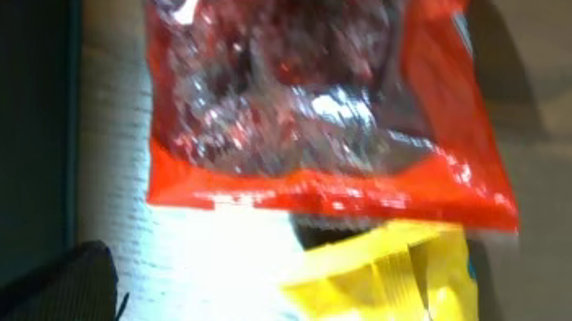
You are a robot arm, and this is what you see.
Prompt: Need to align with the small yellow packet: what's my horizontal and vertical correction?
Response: Right by 0.5cm and down by 5.7cm.

